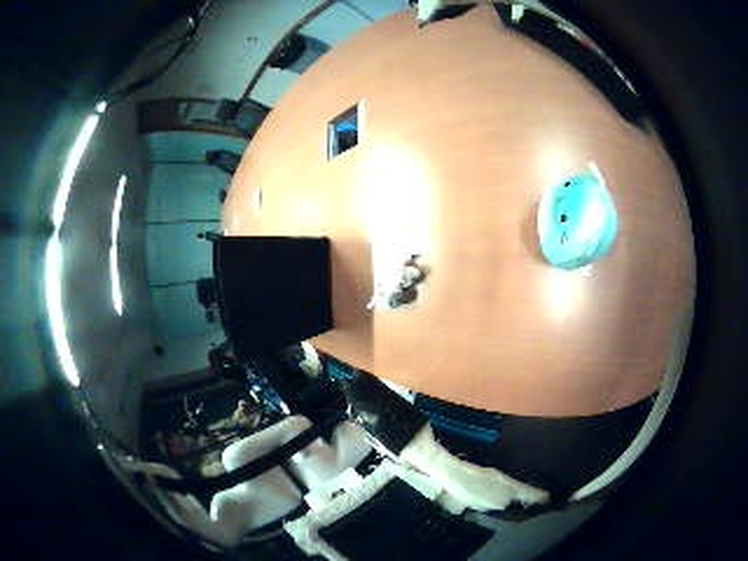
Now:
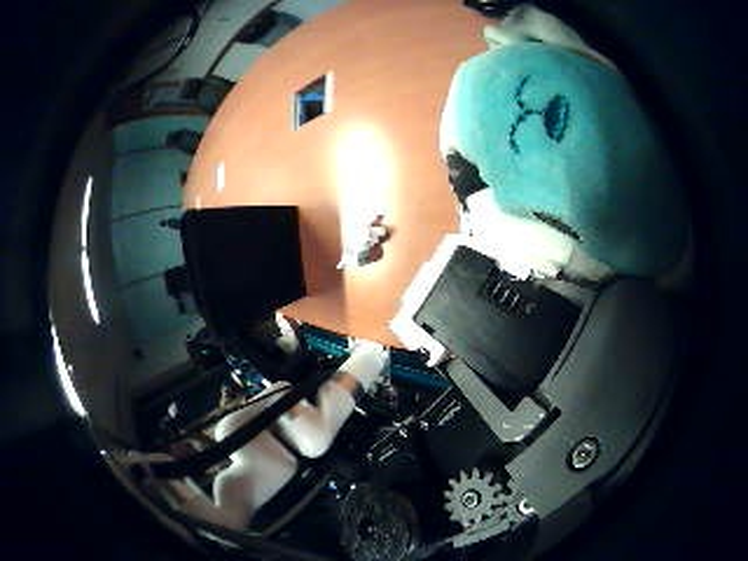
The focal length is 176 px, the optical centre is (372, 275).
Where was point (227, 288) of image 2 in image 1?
[252, 318]
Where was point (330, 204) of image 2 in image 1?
[362, 240]
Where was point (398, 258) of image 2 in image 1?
[434, 302]
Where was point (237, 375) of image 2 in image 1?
[255, 391]
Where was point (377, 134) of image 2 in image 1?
[412, 167]
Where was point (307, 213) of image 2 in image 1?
[338, 247]
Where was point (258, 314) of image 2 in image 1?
[279, 343]
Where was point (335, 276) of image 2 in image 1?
[364, 315]
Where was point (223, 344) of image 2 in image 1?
[244, 361]
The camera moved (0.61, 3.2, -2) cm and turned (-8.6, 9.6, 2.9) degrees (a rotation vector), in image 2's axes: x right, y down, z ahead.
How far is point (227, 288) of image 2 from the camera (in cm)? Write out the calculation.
Match in image 1: (252, 318)
Lens distortion: too large to triangulate
Estimated depth ≈ 30.8 cm
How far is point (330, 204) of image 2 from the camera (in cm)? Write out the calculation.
Match in image 1: (362, 240)
Lens distortion: small
With the camera's turn undone = (362, 240) rotated by (8.6, -9.6, -2.9) degrees = (328, 212)
Parallax in y = 212 - 204 = 8 px, too small to triangulate
Estimated depth ≈ 40.2 cm
